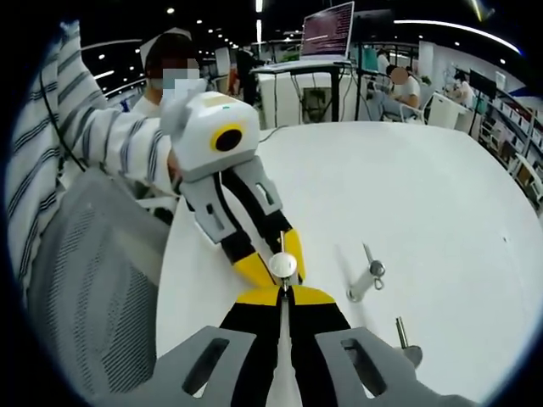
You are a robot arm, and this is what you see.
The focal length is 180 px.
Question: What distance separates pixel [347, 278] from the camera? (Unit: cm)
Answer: roughly 16.6 centimetres

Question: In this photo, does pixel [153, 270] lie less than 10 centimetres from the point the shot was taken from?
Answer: no

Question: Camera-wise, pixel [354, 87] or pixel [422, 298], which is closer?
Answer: pixel [422, 298]

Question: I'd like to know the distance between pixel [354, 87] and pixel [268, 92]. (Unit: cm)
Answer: roughly 92.0 centimetres

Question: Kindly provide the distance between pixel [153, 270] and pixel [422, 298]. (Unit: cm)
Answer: roughly 33.4 centimetres

